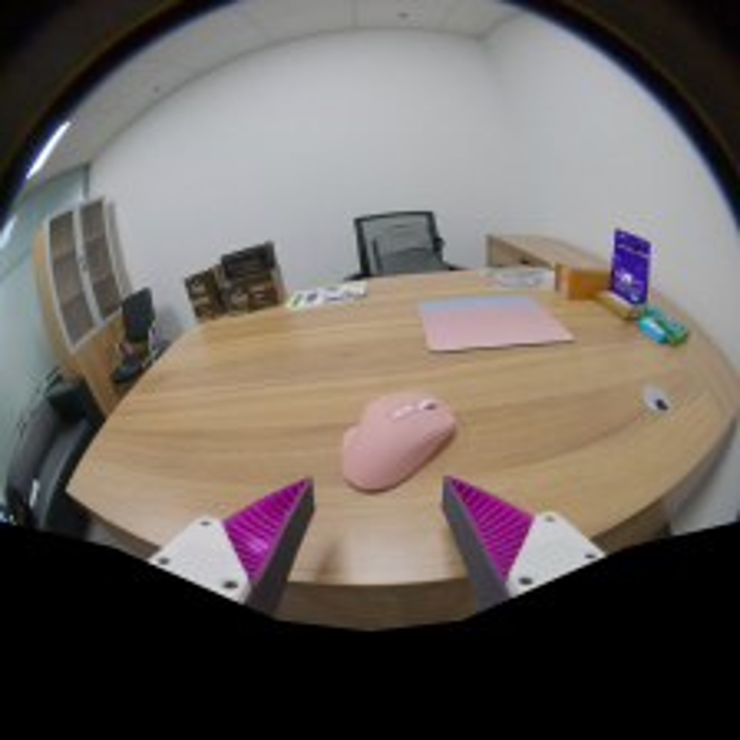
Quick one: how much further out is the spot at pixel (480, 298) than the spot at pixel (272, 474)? 0.304 metres.
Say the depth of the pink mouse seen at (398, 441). 0.244 metres.
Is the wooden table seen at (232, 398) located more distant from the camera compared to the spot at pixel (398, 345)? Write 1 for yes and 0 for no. 0
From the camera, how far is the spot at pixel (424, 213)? 1.341 metres.
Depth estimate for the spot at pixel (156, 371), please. 0.517 metres.
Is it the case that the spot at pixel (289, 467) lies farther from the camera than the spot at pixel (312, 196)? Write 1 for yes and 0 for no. 0
